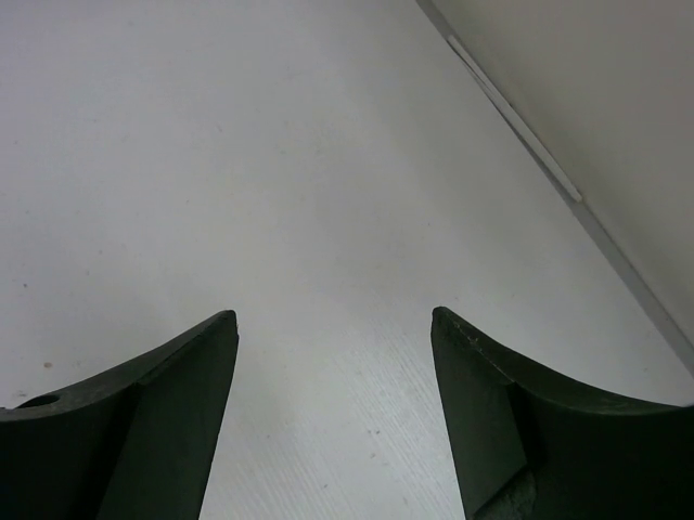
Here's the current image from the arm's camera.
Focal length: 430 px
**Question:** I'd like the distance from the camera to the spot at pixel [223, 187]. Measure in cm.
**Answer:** 39.7 centimeters

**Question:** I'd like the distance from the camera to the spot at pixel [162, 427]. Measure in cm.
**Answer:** 8.9 centimeters

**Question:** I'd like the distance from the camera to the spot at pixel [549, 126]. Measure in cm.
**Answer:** 46.8 centimeters

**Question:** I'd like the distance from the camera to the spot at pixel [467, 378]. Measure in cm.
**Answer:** 10.3 centimeters

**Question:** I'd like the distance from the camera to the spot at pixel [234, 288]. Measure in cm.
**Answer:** 37.3 centimeters

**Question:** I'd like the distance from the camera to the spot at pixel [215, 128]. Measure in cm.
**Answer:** 41.3 centimeters

